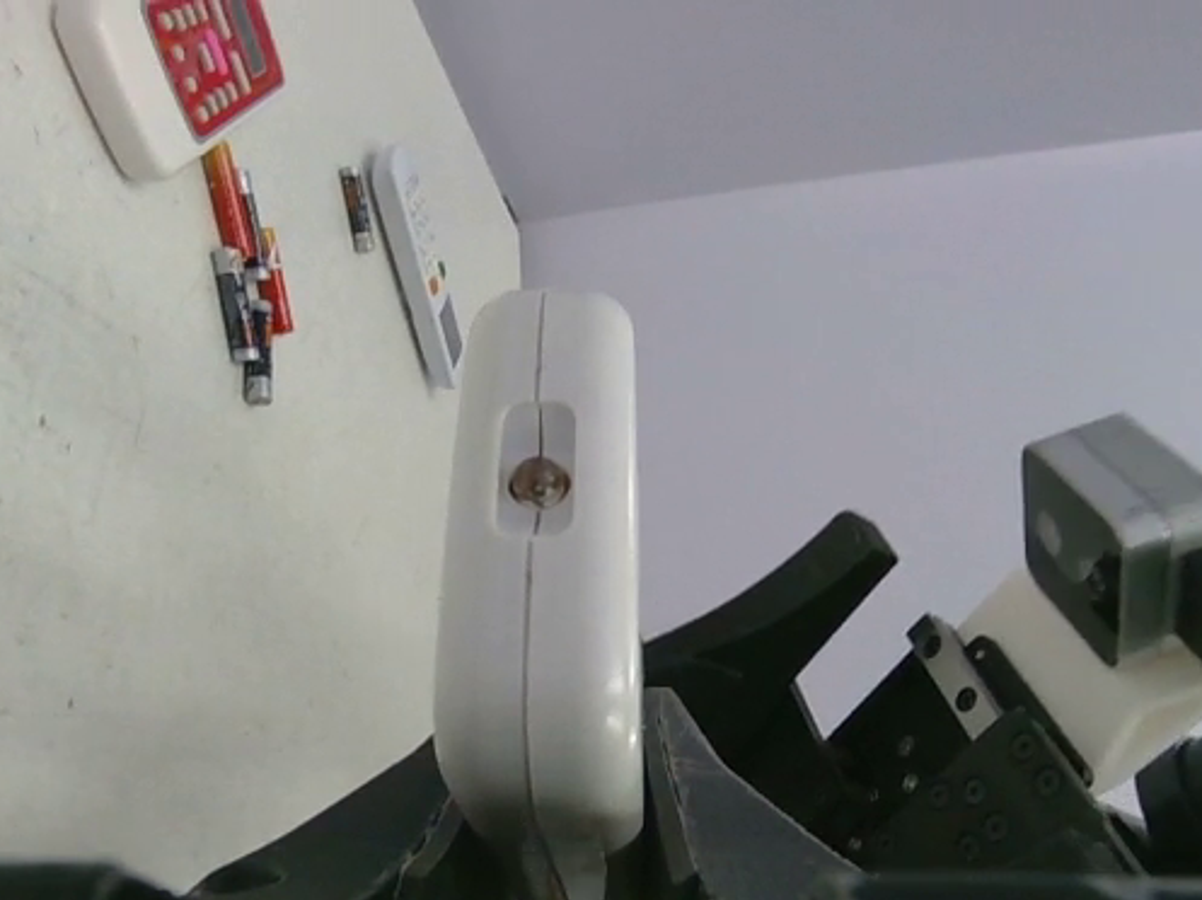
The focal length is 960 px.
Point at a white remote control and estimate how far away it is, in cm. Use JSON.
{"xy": [395, 180], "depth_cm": 52.4}
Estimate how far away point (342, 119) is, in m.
0.506
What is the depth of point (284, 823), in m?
0.379
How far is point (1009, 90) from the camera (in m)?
0.804
